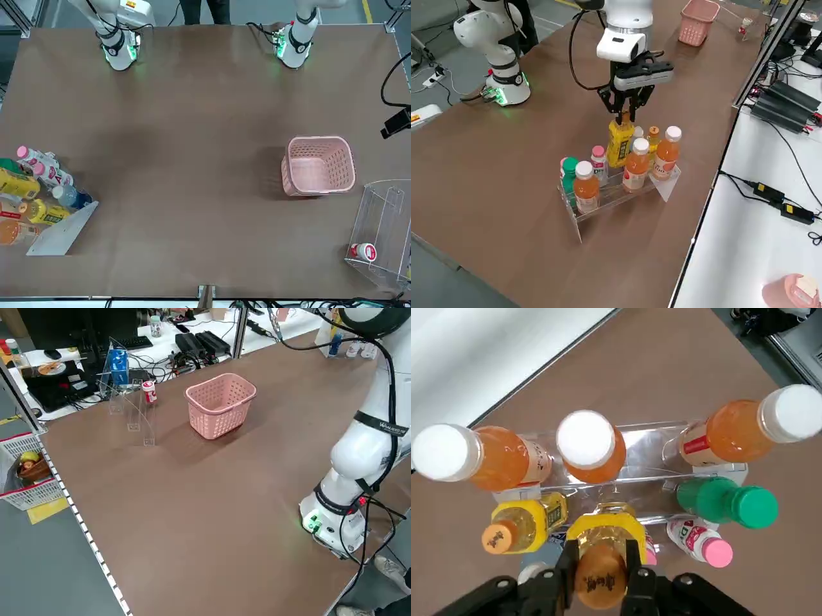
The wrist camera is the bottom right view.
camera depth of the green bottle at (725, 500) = 28 cm
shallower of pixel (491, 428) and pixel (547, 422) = pixel (491, 428)
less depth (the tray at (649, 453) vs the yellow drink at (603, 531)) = the yellow drink
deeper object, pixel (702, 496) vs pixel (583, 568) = pixel (702, 496)
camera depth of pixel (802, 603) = 54 cm
